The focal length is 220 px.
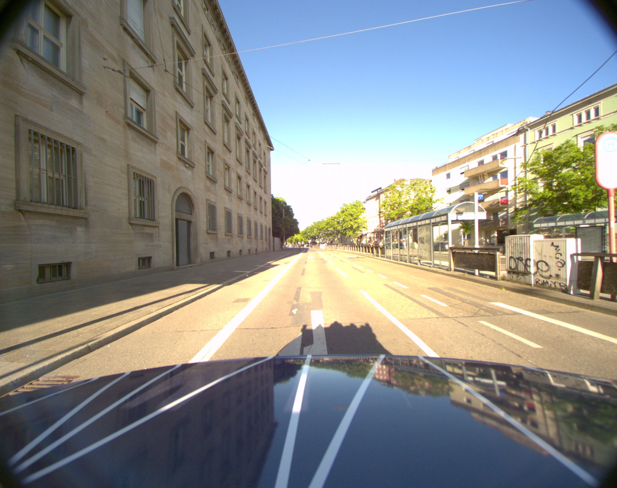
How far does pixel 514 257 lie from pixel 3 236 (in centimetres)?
1367

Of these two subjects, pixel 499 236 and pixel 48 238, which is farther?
pixel 499 236

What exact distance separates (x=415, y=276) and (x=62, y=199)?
43.7 feet

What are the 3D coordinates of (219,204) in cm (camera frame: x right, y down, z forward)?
(-738, -340, 1767)

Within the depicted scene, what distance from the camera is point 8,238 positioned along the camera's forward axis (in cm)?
536

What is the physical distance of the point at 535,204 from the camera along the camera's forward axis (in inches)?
906

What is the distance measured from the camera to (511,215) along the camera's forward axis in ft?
97.7

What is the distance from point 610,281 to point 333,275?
27.2 ft

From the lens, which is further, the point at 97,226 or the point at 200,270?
the point at 200,270

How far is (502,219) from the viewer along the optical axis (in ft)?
97.9

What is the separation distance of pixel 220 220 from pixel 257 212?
12846 millimetres

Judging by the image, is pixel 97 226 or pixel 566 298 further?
pixel 97 226

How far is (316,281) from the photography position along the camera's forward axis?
9.66 metres

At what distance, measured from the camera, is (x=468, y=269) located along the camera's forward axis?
8437mm

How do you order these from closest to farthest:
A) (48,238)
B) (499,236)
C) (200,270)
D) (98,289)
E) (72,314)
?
(72,314)
(48,238)
(98,289)
(200,270)
(499,236)

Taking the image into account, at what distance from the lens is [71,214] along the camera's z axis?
6.63 metres

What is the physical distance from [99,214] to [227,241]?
462 inches

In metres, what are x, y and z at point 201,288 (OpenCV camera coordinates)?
(-4.06, 1.58, 8.09)

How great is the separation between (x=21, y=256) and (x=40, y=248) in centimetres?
45

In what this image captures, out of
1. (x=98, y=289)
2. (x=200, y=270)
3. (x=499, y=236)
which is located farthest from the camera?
(x=499, y=236)

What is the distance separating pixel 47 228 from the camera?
615 cm

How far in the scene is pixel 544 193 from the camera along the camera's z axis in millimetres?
20614

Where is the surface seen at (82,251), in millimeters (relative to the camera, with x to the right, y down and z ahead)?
(-7423, 172, 7084)
